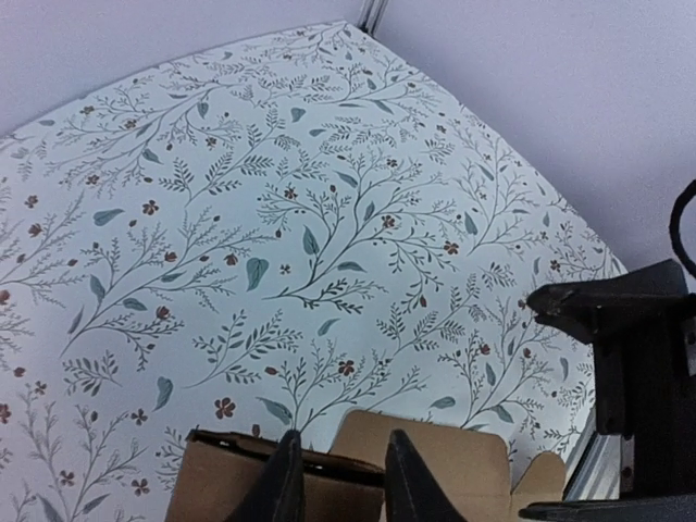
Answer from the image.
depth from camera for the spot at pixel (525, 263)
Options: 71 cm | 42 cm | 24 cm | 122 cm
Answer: 42 cm
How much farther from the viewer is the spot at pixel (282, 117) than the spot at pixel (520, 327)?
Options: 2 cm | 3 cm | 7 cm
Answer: 7 cm
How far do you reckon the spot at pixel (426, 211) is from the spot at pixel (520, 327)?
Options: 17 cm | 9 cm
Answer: 17 cm
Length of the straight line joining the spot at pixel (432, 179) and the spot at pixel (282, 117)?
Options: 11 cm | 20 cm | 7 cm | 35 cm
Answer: 20 cm
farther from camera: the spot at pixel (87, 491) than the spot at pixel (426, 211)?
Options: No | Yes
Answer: No
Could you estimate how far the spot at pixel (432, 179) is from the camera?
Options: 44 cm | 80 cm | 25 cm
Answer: 44 cm
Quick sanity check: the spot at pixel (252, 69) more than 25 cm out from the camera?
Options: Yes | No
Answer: Yes
